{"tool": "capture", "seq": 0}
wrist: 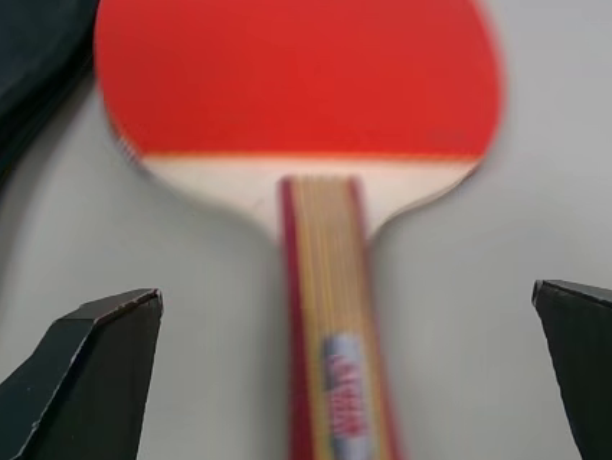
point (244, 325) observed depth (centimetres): 16.1
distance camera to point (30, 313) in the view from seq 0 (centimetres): 15.6
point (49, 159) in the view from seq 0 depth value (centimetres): 17.8
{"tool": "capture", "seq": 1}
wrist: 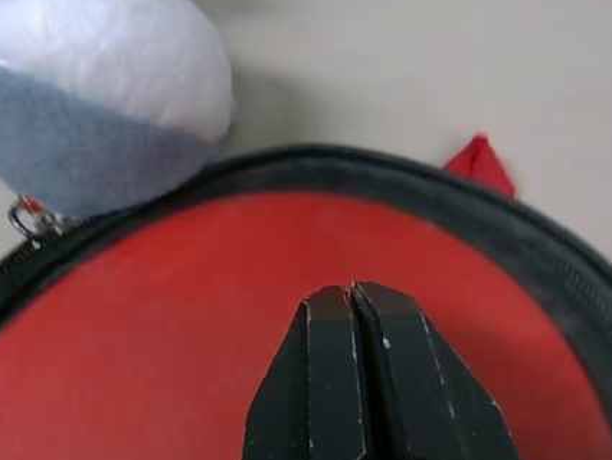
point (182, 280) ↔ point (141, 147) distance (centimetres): 3.5
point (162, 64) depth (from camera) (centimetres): 13.5
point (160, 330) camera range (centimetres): 12.7
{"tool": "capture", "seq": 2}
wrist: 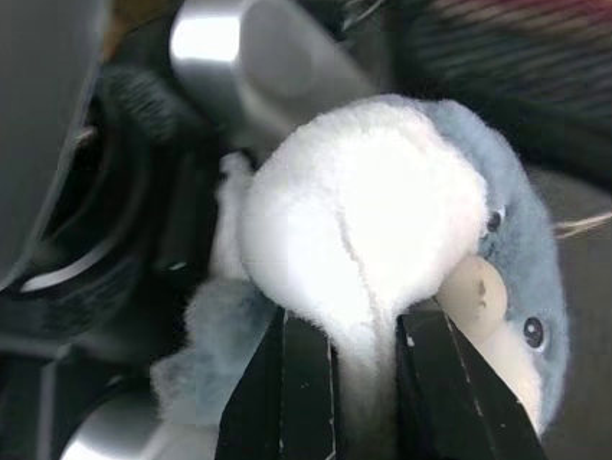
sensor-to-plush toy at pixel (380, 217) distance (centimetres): 8.2
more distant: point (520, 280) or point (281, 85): point (281, 85)
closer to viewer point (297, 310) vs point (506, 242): point (297, 310)
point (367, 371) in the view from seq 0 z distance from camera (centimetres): 13.9
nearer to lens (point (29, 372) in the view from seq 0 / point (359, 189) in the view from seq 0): point (29, 372) in the view from seq 0
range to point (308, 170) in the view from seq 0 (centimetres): 17.5
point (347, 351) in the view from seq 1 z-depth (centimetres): 7.4
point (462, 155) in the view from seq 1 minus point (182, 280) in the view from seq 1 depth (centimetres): 3.7
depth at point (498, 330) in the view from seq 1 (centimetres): 12.3
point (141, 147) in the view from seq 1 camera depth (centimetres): 14.0
